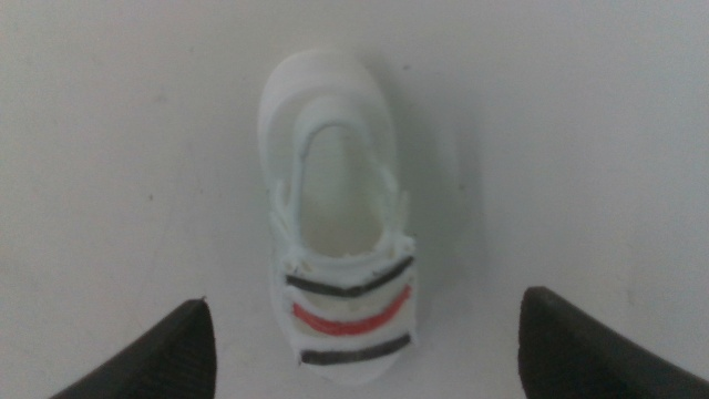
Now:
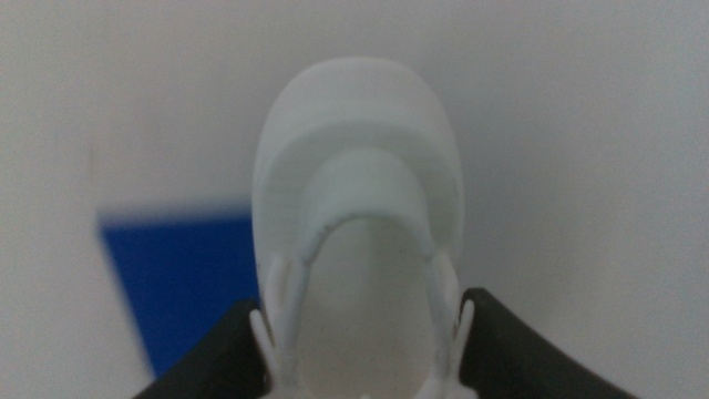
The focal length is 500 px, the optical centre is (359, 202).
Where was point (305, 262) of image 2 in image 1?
moved
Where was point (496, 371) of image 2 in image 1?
on the gripper
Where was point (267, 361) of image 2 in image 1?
on the gripper
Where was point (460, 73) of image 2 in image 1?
out of view
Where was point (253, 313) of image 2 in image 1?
on the gripper
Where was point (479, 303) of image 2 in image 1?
on the gripper
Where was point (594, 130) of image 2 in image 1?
out of view
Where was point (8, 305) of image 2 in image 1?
out of view
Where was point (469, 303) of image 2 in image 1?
on the gripper
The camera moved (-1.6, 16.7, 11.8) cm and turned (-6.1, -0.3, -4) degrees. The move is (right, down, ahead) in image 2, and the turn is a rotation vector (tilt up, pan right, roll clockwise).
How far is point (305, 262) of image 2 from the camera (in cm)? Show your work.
Same point in image 1: it moved, so can't triangulate
Depth ≈ 13.7 cm
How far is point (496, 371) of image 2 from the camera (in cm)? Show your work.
Same point in image 1: it moves with the camera, so can't triangulate
Depth ≈ 9.3 cm
